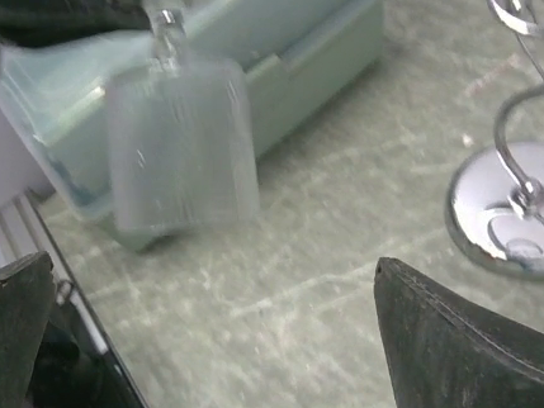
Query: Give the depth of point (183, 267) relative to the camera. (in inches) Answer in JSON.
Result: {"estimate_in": 24.0}
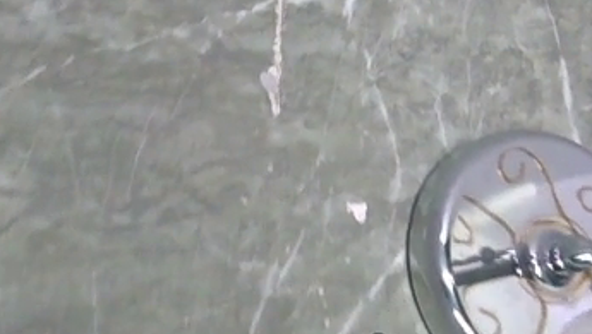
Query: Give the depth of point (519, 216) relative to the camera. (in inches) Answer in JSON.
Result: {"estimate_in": 16.1}
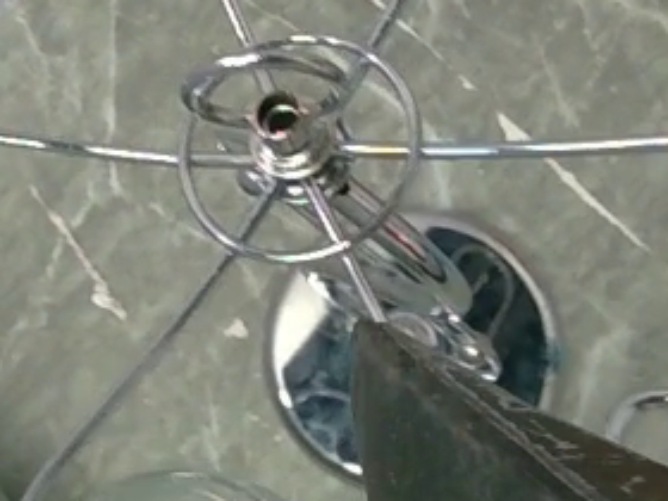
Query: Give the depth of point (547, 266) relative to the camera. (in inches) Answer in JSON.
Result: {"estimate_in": 21.8}
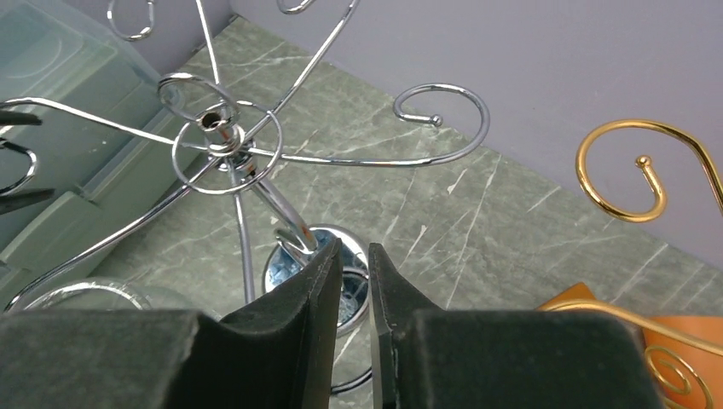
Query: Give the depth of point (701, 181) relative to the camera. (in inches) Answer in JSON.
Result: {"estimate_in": 15.5}
